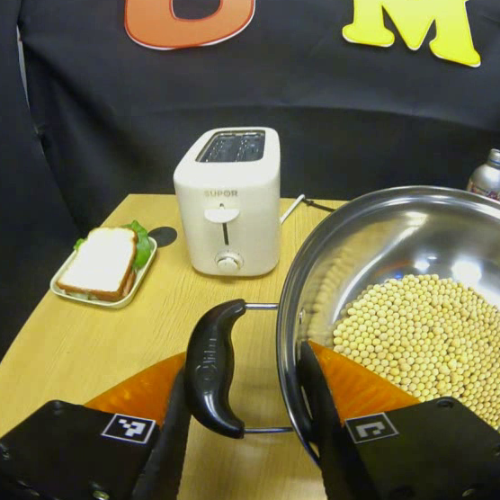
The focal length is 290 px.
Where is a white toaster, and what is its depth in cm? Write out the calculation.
Position in the image: (227, 175)
Opposite edges: (178, 202), (279, 201)
Size in the image = √((279 − 178)² + (202 − 201)²) = 101 px
True size ≈ 10.6 cm
Distance from the camera = focal length × true size / size in the image = 290 × 10.6 / 101 = 30.4 cm
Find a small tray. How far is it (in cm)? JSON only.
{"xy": [138, 274], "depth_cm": 34.4}
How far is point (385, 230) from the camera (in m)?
0.200
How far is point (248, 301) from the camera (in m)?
0.325
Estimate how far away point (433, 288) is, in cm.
19.5
